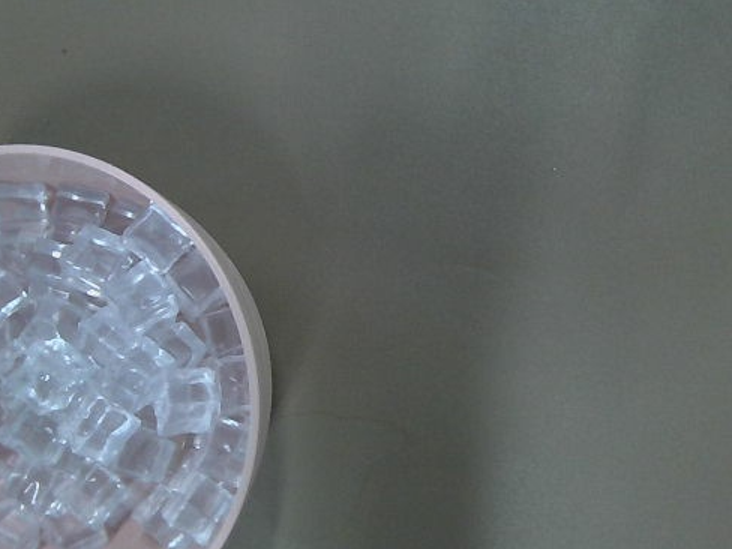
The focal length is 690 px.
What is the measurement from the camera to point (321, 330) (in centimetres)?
35.0

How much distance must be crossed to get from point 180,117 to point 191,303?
0.114m

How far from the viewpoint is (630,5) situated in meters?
0.321

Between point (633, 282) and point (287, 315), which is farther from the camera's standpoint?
point (287, 315)

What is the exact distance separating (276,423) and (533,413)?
129mm

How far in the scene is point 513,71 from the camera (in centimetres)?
33.1

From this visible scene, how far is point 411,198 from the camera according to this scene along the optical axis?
34.0 centimetres

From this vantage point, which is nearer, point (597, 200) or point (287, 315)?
point (597, 200)

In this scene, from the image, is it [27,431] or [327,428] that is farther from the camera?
[327,428]

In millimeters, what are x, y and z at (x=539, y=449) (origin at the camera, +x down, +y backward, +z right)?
(84, -331, 83)

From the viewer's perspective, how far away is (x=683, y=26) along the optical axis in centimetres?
31.6

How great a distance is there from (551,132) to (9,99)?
0.289m

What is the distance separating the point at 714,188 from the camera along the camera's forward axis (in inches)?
12.39

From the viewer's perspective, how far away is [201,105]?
360 mm

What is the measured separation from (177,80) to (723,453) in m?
0.324

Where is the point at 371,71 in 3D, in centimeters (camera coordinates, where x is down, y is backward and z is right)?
(-10.0, -34.3, 0.3)

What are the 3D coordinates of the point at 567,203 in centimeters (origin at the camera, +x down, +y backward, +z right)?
(-3.4, -32.7, 9.5)

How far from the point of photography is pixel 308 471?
35.2cm

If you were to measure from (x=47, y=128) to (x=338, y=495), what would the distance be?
0.250m

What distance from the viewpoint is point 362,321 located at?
13.61 inches

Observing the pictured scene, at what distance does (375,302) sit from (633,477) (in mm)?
148
